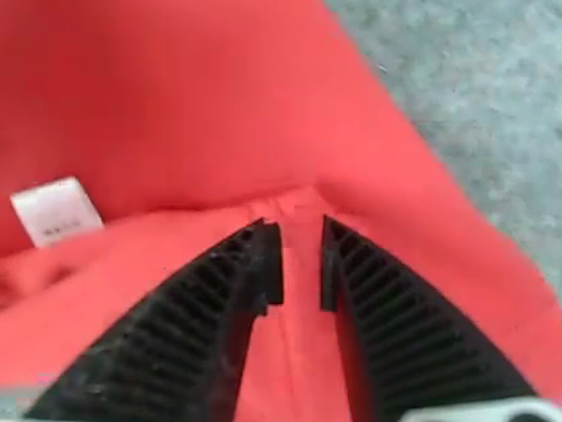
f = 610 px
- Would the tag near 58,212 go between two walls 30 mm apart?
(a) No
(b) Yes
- b
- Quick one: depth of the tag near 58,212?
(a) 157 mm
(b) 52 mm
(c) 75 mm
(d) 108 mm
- a
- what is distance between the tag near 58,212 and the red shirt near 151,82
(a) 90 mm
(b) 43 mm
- b
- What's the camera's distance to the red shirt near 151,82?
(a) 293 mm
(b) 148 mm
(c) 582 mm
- b
